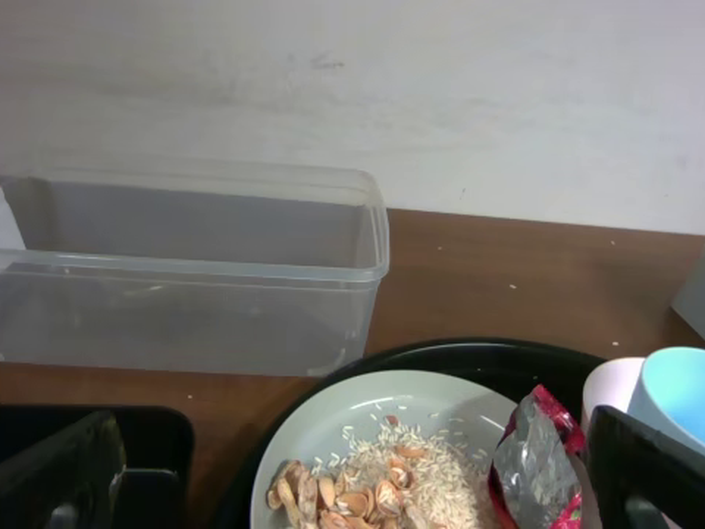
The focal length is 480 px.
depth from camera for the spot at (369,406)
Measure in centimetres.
30 centimetres
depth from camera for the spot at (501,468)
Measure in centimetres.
24 centimetres
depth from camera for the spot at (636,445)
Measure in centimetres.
8 centimetres
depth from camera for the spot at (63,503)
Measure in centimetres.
8 centimetres
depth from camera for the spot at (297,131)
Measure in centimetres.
58 centimetres
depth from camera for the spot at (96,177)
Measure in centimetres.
45 centimetres
